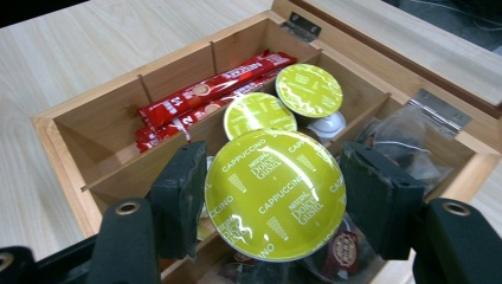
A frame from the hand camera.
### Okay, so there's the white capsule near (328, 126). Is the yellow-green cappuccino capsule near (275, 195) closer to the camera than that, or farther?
closer

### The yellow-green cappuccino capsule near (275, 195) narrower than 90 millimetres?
yes

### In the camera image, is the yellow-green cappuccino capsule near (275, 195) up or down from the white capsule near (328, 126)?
down

